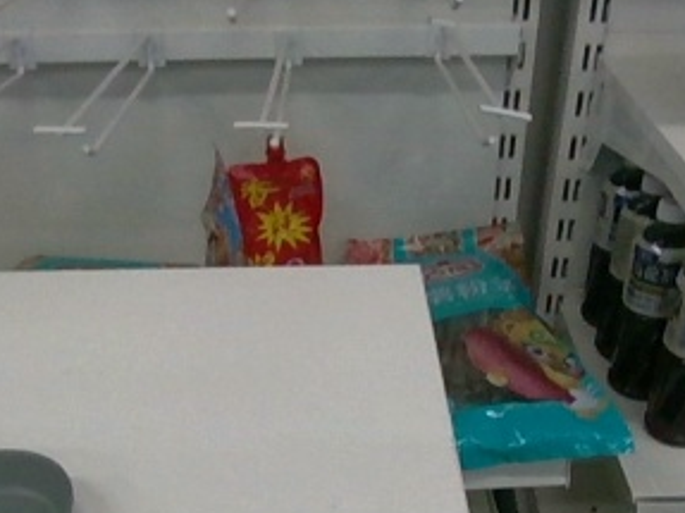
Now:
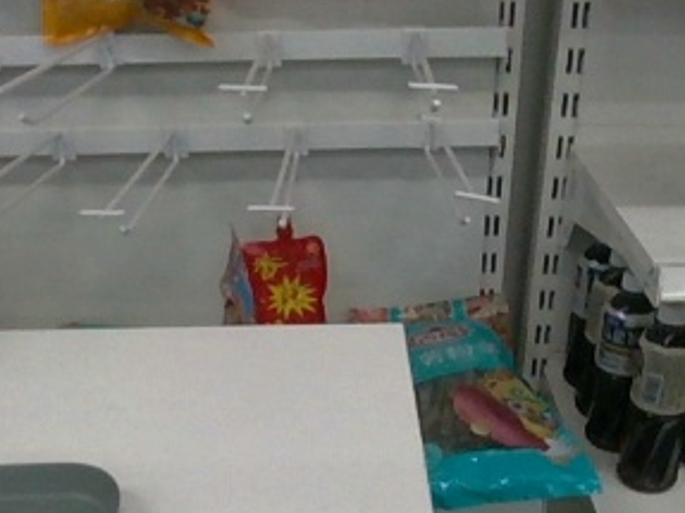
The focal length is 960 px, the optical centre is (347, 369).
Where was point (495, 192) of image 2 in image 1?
[513, 108]
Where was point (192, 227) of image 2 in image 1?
[170, 147]
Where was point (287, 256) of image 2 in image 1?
[279, 180]
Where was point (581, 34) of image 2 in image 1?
out of view
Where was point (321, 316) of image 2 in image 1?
[316, 248]
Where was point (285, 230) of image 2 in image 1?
[276, 150]
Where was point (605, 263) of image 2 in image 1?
[635, 190]
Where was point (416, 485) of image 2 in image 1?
[445, 475]
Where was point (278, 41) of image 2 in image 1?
out of view
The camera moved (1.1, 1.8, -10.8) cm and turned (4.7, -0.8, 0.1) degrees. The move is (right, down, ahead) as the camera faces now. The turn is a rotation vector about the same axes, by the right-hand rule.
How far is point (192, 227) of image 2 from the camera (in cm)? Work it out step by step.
Match in image 1: (170, 147)
Lens distortion: small
Corrected for the turn = (170, 147) rotated by (-4.7, 0.8, -0.1) degrees = (186, 229)
Shift in x = 186 - 192 = -6 px, too small to triangulate
Depth ≈ 111.4 cm
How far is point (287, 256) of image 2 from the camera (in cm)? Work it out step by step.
Match in image 1: (279, 180)
Lens distortion: small
Corrected for the turn = (279, 180) rotated by (-4.7, 0.8, -0.1) degrees = (293, 261)
Shift in x = 293 - 287 = 6 px, too small to triangulate
Depth ≈ 108.0 cm
